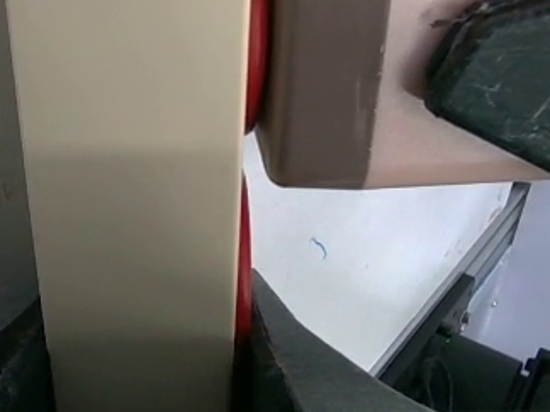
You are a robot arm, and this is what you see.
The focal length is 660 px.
please estimate depth for the spot at pixel (231, 5)
=> 7.5 centimeters from the camera.
Checking: how far is the spot at pixel (43, 0) from my camera right now?
=> Depth: 7.0 centimeters.
How far is the spot at pixel (43, 0) from the spot at pixel (549, 329)?
=> Around 79.5 centimeters.
Please report the distance between the lens and the spot at pixel (411, 336).
=> The depth is 48.5 centimeters.
Please tell me the depth of the spot at pixel (549, 329) as seen from the camera.
=> Close to 77.8 centimeters.
Based on this photo, what's the distance between the spot at pixel (231, 5) and the spot at pixel (287, 2)?
=> Estimated: 0.9 centimeters.
From this vantage point, how far off is the spot at pixel (287, 2)?
=> Maybe 8.1 centimeters.
Depth reading at the spot at pixel (138, 119)?
=> Depth: 7.9 centimeters.
